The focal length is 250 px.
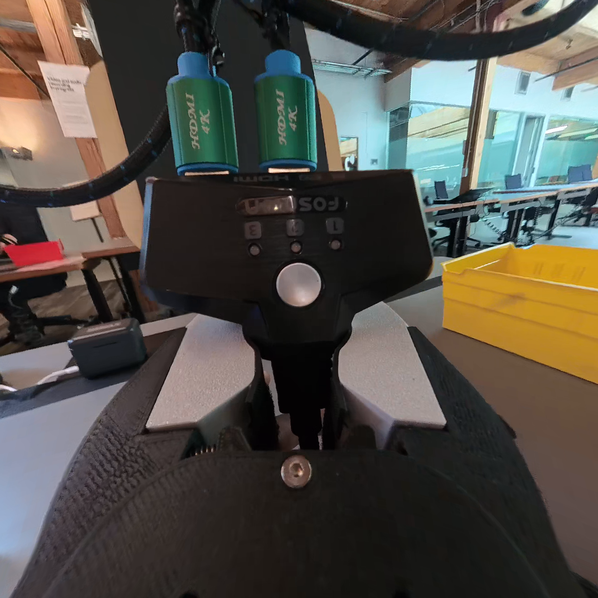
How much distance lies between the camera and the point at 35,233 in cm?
189.4

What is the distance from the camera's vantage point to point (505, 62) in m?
4.533

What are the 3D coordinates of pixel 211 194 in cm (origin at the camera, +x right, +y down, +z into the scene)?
(-2.7, -3.3, 7.9)

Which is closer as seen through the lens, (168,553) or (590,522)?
(168,553)

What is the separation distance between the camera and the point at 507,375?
28.2cm

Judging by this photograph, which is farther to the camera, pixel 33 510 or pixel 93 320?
pixel 93 320

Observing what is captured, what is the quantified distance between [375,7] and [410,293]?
5420mm

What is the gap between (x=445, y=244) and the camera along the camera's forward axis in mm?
4026

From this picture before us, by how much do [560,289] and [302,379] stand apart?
310 millimetres

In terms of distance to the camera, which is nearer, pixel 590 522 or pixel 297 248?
pixel 297 248

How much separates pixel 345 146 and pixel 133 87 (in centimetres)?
547.0

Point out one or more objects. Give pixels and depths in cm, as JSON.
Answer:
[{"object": "yellow bin", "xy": [517, 307], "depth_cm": 29.3}, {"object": "small dark case", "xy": [106, 346], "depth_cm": 33.2}, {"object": "black HDMI switch", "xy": [284, 239], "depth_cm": 7.9}]

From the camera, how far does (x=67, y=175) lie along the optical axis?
16.039 feet

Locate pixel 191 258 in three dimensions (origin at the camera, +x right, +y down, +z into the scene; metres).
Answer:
(-0.033, -0.013, 0.078)

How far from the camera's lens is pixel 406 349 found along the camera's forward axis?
0.270 feet

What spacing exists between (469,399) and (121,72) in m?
0.454

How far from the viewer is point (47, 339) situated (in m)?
1.898

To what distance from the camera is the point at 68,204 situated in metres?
0.095
